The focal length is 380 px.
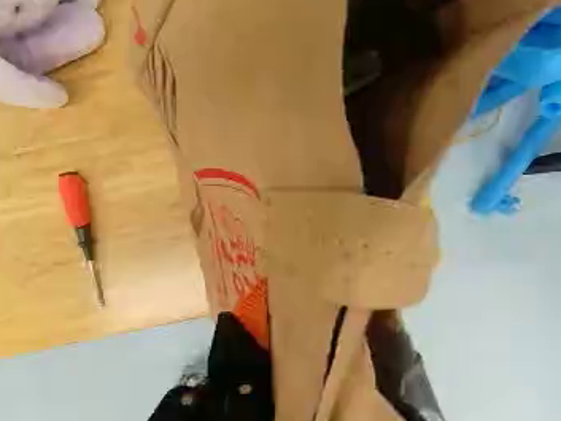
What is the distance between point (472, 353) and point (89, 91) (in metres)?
1.279

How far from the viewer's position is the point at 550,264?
121.3cm

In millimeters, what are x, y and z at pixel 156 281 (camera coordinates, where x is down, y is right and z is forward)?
(93, -159, 476)

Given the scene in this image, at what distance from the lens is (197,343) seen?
1.177 m

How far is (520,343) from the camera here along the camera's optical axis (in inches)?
47.44

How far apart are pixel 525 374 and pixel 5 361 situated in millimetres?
1684

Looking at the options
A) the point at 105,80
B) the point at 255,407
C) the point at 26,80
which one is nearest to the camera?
the point at 255,407

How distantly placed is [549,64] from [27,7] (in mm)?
869

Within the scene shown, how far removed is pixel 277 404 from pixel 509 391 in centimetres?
141.7

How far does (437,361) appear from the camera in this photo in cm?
119.5

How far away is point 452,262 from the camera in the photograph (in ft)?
3.942

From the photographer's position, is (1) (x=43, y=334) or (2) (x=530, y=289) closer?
(1) (x=43, y=334)

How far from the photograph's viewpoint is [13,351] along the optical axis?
0.469 m

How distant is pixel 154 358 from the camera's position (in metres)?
1.172

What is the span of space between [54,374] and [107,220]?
3.274ft

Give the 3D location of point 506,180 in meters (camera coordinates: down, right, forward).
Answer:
(-0.085, 0.660, 1.130)

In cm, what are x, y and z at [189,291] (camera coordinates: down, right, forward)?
(10.5, -11.6, 47.6)

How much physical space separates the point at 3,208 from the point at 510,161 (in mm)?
1221

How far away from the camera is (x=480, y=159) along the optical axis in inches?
47.79

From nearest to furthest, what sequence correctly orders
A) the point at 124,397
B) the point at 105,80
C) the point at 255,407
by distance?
the point at 255,407 → the point at 105,80 → the point at 124,397

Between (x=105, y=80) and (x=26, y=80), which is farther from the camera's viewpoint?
(x=105, y=80)

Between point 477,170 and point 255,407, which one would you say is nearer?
point 255,407

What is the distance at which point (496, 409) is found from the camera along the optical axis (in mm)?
1199
